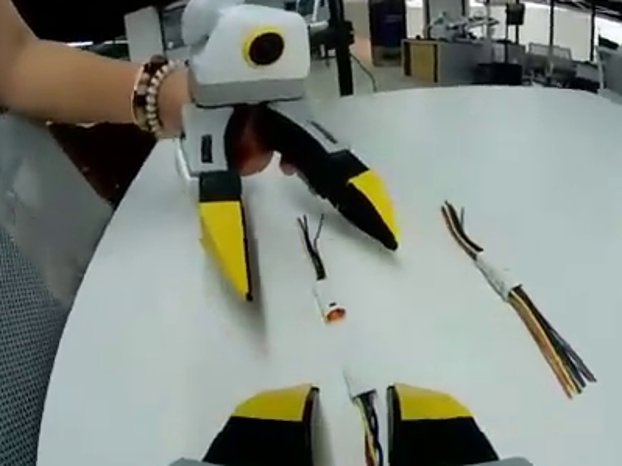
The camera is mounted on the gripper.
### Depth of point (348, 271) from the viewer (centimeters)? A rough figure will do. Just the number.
19

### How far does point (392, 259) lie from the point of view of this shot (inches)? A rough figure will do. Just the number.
8

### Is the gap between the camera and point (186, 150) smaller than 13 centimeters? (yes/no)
no

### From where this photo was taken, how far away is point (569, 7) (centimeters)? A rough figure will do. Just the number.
324

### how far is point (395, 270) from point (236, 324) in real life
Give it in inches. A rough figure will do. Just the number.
4

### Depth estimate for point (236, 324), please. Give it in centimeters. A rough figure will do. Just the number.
17

